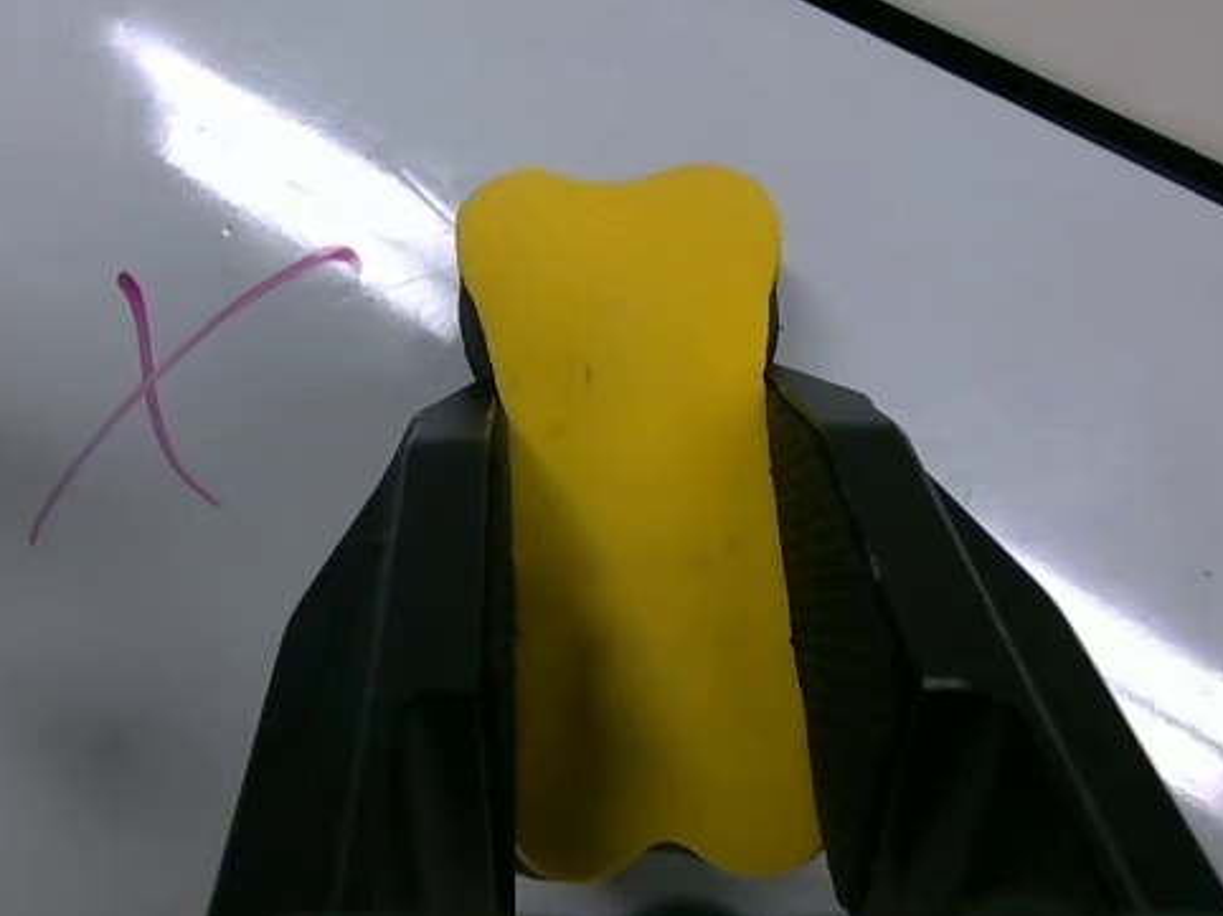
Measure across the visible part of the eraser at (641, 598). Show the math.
Real span ~ 6.3 cm
Opposite edges: (615, 183), (657, 844)
Span in pixels = sqrt((657 - 615)**2 + (844 - 183)**2) = 662 px
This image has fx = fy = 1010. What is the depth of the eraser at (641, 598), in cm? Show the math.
Distance = focal length * real span / span in pixels = 1010 * 6.3 / 662 = 9.6 cm
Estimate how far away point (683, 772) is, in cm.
8.4
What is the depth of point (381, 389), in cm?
13.4
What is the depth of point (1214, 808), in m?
0.111
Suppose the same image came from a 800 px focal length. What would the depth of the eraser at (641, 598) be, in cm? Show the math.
Distance = focal length * real span / span in pixels = 800 * 6.3 / 662 = 7.6 cm
